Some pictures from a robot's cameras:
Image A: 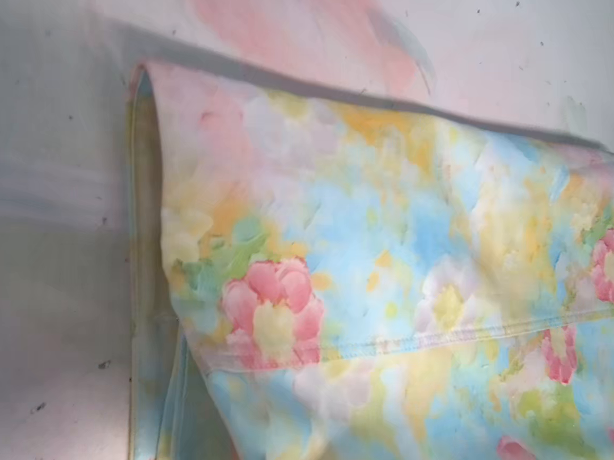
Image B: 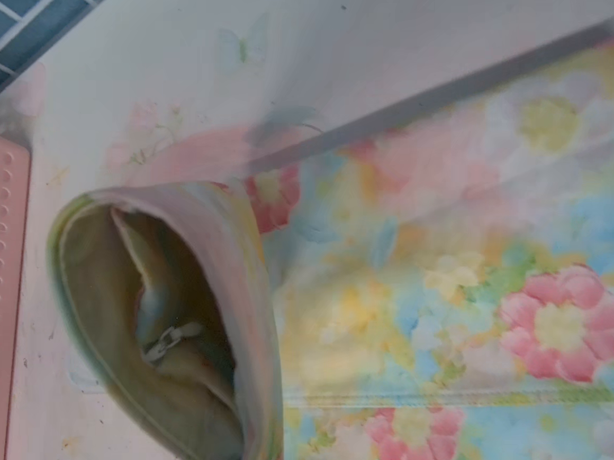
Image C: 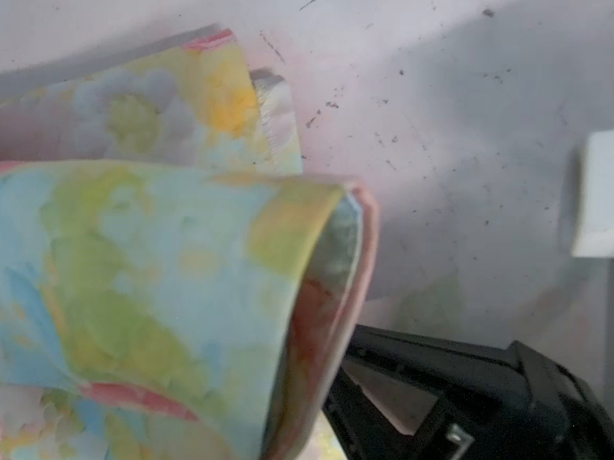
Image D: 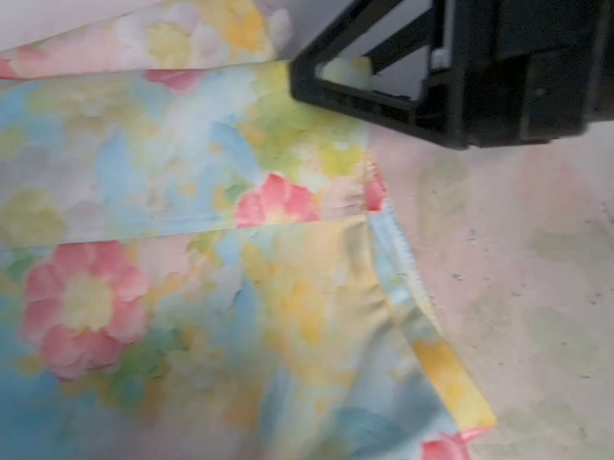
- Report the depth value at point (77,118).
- 14.0 cm
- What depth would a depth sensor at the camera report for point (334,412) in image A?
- 13.2 cm
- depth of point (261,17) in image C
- 17.2 cm
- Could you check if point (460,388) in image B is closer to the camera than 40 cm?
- yes
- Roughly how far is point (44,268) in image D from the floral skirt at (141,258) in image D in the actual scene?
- 3.5 cm
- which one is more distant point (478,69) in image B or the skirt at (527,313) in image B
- point (478,69) in image B
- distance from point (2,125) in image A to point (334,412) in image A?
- 14.2 cm
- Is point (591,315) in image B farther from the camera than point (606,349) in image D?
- no
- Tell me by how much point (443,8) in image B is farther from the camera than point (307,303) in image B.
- 4.5 cm
